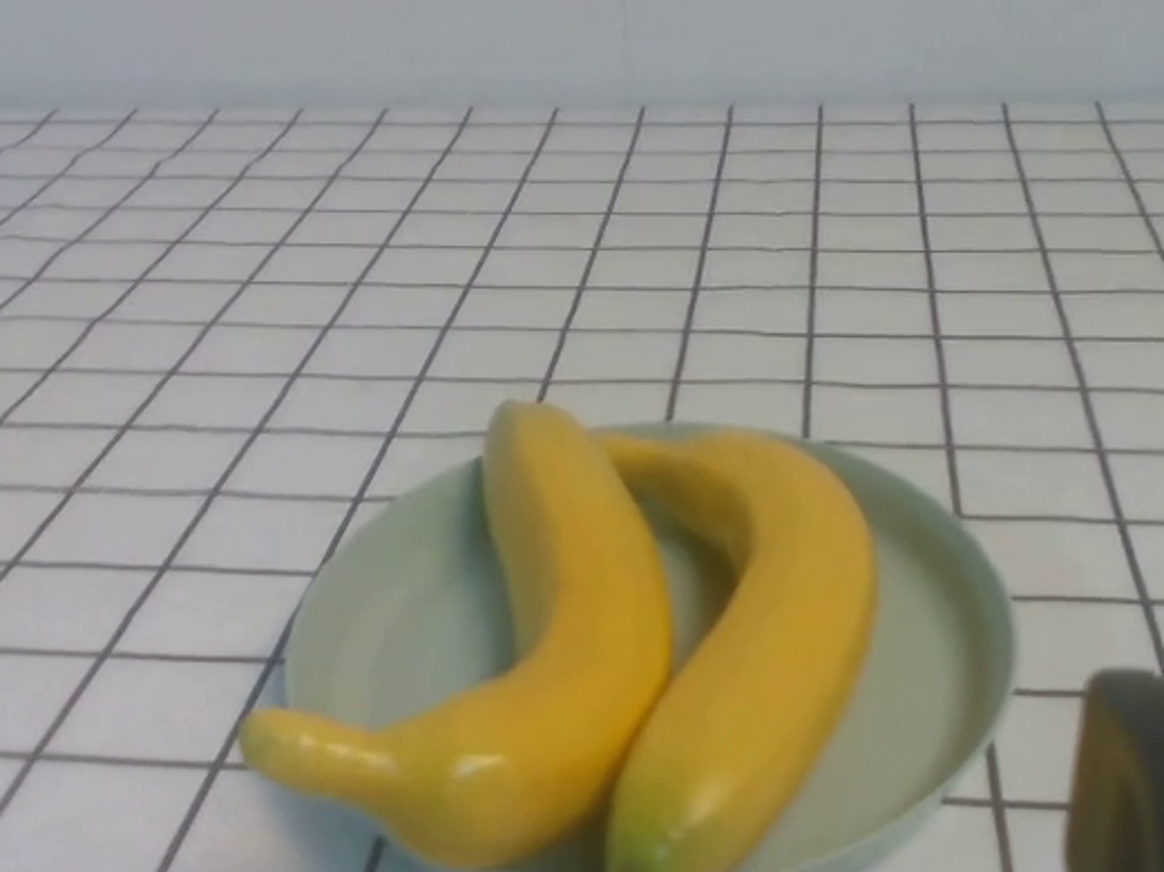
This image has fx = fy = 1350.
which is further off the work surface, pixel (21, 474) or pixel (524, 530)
pixel (524, 530)
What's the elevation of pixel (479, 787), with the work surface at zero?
1.9 inches
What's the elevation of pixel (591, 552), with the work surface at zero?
1.8 inches
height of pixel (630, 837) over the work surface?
1.5 inches
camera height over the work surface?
10.1 inches
